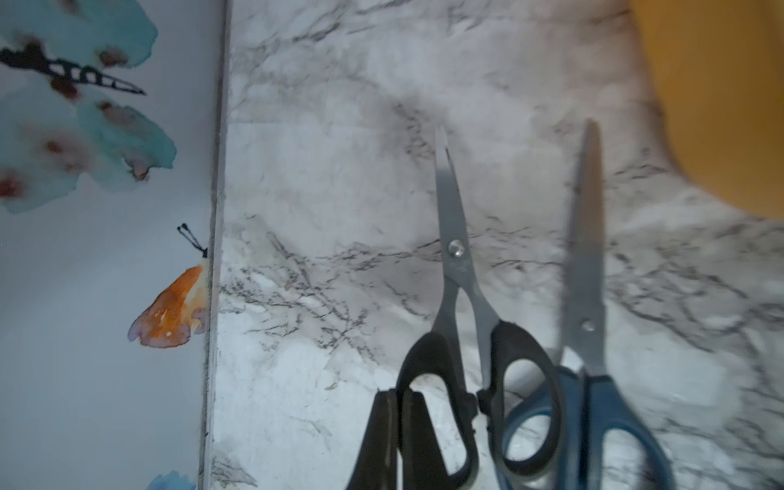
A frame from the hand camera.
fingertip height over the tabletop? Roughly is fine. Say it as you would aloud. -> five centimetres
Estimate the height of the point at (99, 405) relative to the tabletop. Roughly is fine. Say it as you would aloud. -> two centimetres
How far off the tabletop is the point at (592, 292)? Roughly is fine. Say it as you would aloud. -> zero centimetres
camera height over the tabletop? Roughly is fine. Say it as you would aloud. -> fourteen centimetres
